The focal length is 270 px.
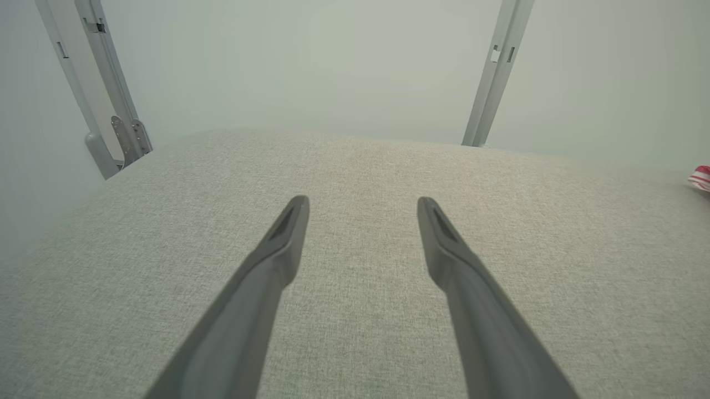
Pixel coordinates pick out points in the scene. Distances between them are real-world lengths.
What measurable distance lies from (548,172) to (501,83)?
0.40 m

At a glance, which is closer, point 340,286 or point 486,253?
point 340,286

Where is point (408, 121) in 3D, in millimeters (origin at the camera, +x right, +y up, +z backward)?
(152, 195, -754)

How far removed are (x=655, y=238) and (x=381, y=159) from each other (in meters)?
0.32

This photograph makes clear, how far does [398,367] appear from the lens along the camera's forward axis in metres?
0.17

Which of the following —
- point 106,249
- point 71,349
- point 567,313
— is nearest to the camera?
point 71,349

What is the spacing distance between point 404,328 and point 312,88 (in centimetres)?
66.4

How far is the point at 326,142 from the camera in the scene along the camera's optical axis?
433mm

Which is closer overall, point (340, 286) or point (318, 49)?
point (340, 286)

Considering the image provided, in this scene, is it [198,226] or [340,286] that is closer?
[340,286]

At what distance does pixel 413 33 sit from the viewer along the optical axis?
0.63 meters

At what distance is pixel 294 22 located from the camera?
633 millimetres

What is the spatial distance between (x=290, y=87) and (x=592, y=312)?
732mm

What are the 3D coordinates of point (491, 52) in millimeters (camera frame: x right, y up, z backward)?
(333, 337, -644)

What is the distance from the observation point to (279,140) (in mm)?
434

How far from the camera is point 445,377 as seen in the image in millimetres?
166

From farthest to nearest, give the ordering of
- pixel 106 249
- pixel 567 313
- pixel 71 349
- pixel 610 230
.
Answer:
pixel 610 230
pixel 106 249
pixel 567 313
pixel 71 349

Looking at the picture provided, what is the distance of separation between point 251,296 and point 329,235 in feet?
0.61

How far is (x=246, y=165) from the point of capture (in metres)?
0.35

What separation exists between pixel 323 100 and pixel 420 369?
2.243 ft

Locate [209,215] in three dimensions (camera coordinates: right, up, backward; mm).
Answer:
(-145, -25, -269)

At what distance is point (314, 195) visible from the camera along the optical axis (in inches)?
11.82

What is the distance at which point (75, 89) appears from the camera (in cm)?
61.7
